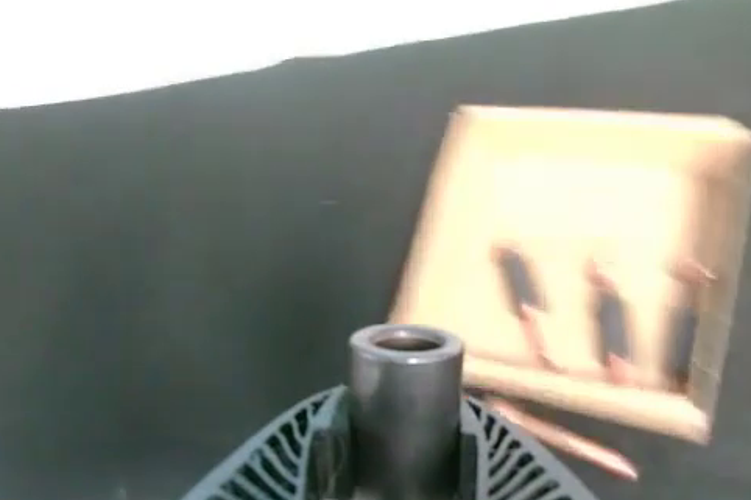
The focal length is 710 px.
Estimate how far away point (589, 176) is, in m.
0.414
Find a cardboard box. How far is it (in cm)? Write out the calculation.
Pixel: (634, 190)
Edge pixels: (545, 402), (601, 111)
Apparent size = sqrt((601 - 545)^2 + (402 - 111)^2) = 296 px
Real size ≈ 15.8 cm
Depth = focal length * real size / apparent size = 710 * 15.8 / 296 = 37.9 cm
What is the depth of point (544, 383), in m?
0.376
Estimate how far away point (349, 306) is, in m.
0.448
